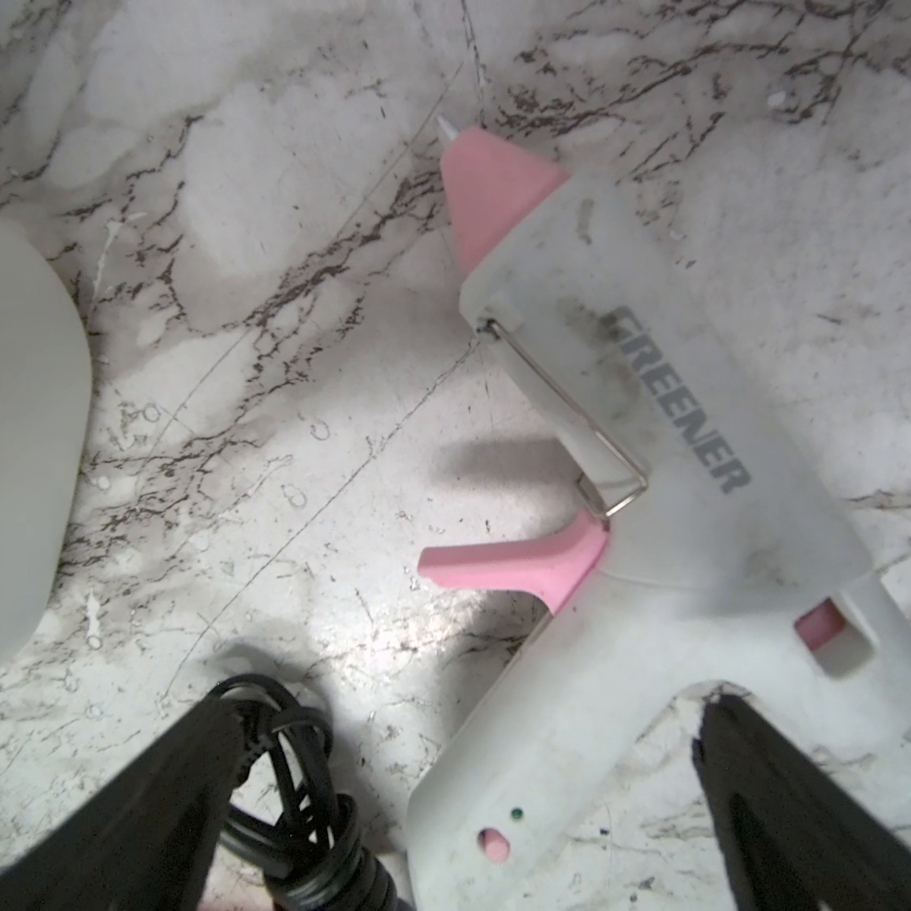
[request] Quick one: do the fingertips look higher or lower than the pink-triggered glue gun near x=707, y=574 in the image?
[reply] lower
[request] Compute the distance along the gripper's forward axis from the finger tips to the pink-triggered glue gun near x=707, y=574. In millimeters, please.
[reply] 26 mm
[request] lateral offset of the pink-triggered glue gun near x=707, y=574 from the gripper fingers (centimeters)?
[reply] right by 5.2 cm
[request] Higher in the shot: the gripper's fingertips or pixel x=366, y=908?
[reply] the gripper's fingertips
